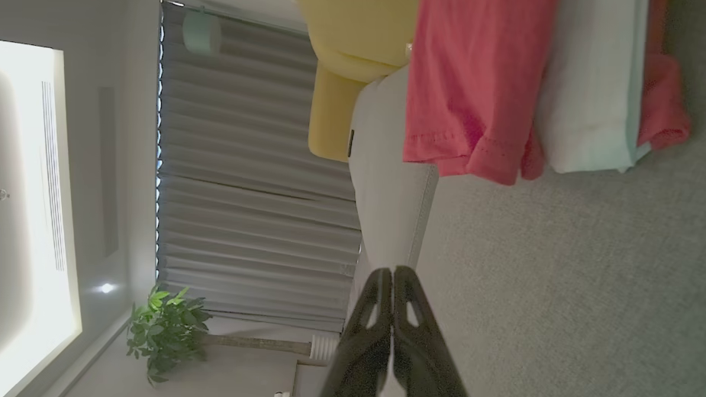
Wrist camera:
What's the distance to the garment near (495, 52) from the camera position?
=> Close to 15.8cm.
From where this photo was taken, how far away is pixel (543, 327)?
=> Close to 17.6cm.
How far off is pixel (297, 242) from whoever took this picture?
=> It's about 403.8cm away.
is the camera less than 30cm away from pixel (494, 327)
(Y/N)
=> Y.
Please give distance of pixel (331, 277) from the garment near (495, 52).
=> Just about 409.8cm.
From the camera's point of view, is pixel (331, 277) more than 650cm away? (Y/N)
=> N.
